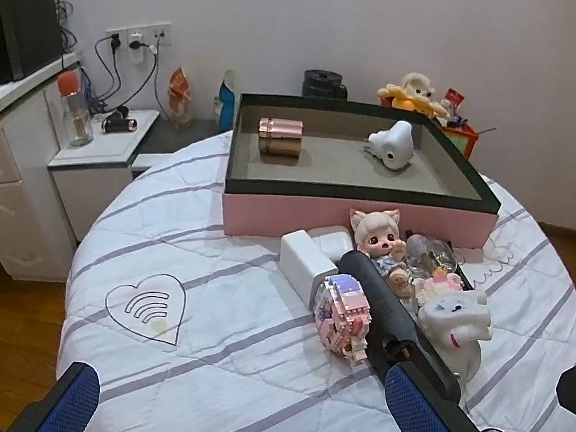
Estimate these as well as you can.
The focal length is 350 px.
Give me the width of the copper cylinder, please. I need it in cm. Leave out the unit.
Answer: 5.3
Tell me the distance from the viewpoint to the copper cylinder. I need it in cm. Leave out the unit.
Answer: 39.4
